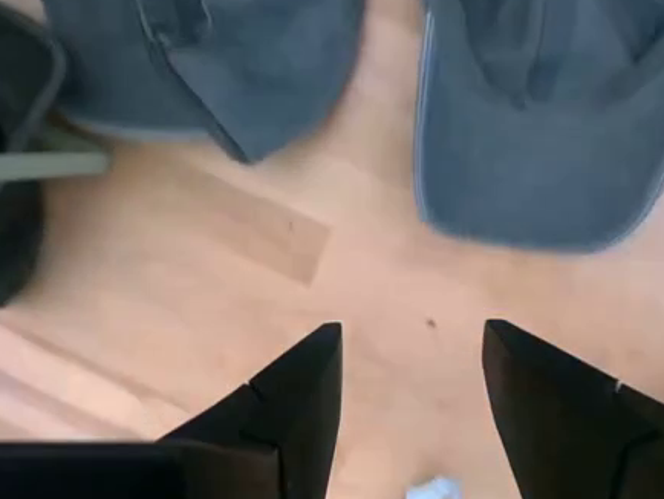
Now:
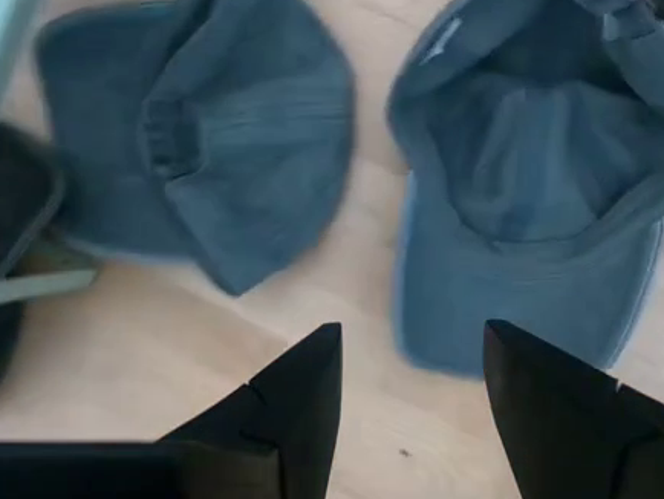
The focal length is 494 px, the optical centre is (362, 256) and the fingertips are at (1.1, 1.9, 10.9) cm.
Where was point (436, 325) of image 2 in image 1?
[461, 193]
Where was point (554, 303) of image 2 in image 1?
[583, 162]
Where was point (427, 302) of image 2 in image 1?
[450, 164]
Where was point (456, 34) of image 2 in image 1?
out of view
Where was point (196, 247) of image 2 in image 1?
[207, 117]
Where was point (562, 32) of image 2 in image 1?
out of view
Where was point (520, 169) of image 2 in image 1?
[548, 8]
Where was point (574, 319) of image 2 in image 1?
[603, 177]
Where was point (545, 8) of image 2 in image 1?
out of view
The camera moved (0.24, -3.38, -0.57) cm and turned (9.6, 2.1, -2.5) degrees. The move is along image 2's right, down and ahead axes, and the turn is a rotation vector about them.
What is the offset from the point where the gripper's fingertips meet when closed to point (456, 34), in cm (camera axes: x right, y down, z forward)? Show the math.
Match in image 1: out of view, so can't triangulate
Depth ≈ 27.8 cm
Right of the camera = (x - centre x) · depth / focal length = (456 - 362) · 27.8 / 494 = 5.3 cm
Down from the camera = (y - centre y) · depth / focal length = (34 - 256) · 27.8 / 494 = -12.5 cm
Offset = (right, down, depth) - fingertips = (5.3, -12.5, 27.8) - (1.1, 1.9, 10.9) = (4.2, -14.4, 16.9) cm
Is that point where the fingertips would close? no
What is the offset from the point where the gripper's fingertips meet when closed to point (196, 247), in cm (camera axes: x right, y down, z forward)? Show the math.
Match in image 1: (207, 117)
Lens distortion: small
Corrected for the turn = (207, 117) rotated by (-9.6, -2.1, 2.5) degrees = (197, 195)
Shift in y = 195 - 247 = -52 px
Pixels from centre = 195 - 256 = -61 px
Depth = (focal length · move down - pixels from centre · move ahead) / shift = (494 · (-3.38) - (-61) · (-0.57)) / (-52) = (-1669.72 - 34.77) / (-52) = -1704.49 / (-52) = 32.8 cm
Right of the camera = (x - centre x) · depth / focal length = (196 - 362) · 32.8 / 494 = -11.0 cm
Down from the camera = (y - centre y) · depth / focal length = (247 - 256) · 32.8 / 494 = -0.6 cm
Offset = (right, down, depth) - fingertips = (-11.0, -0.6, 32.8) - (1.1, 1.9, 10.9) = (-12.1, -2.5, 21.9) cm
Is that point where the fingertips would close? no
